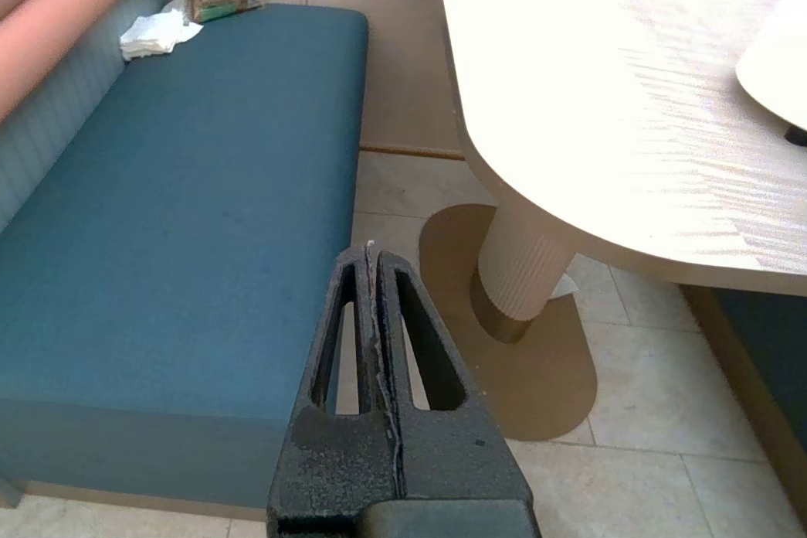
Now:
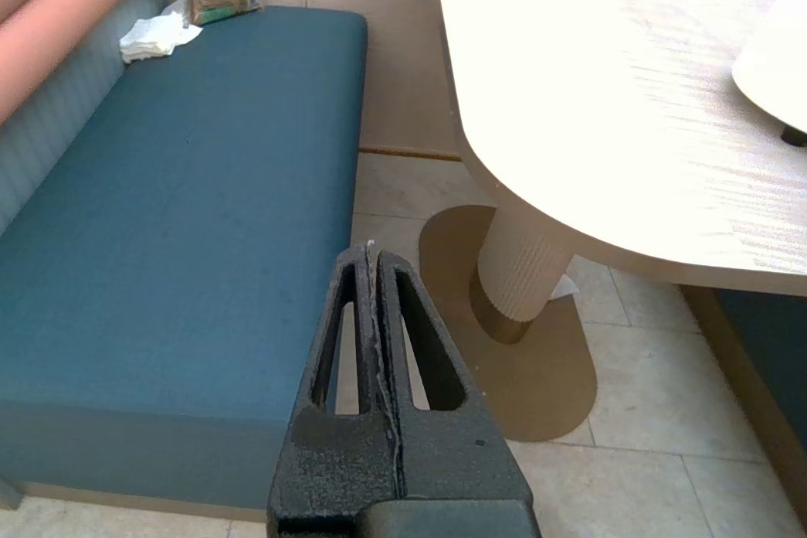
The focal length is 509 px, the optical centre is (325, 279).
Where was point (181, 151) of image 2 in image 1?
[182, 149]
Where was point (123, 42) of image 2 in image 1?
[124, 39]
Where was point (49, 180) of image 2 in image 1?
[48, 178]
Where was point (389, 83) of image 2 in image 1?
[390, 82]
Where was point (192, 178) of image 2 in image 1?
[192, 177]
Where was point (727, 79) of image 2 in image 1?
[731, 78]
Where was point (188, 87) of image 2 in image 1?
[189, 85]
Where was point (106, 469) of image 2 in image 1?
[106, 468]
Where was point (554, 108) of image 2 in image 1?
[557, 107]
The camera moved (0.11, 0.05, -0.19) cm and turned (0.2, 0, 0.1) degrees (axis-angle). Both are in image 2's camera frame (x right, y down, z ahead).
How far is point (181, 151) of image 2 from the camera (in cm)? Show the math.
Same point in image 1: (182, 149)
Lens distortion: small
Without the rotation = (182, 149) rotated by (-0.2, 0, -0.1) degrees = (182, 151)
Shift in x = 182 - 181 = 1 px, too small to triangulate
Depth by eye ≈ 90.1 cm
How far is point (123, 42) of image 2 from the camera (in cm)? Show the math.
Same point in image 1: (124, 39)
Lens distortion: small
Without the rotation = (124, 39) rotated by (-0.2, 0, -0.1) degrees = (124, 42)
Shift in x = 124 - 123 = 1 px, too small to triangulate
Depth by eye ≈ 111.9 cm
